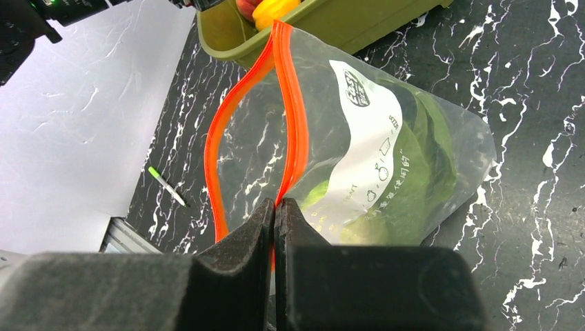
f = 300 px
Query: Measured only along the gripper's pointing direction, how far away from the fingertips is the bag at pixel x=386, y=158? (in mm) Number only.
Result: 39
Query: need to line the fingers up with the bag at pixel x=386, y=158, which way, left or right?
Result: right
